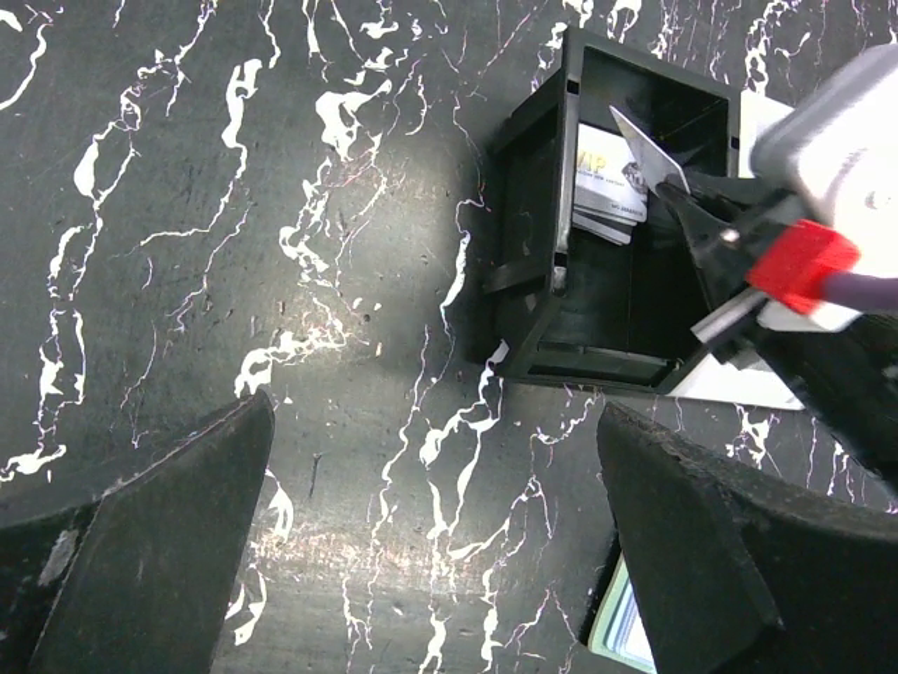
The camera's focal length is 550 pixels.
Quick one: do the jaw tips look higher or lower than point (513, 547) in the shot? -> higher
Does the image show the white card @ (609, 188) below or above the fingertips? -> above
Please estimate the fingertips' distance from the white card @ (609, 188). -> around 26.3 cm
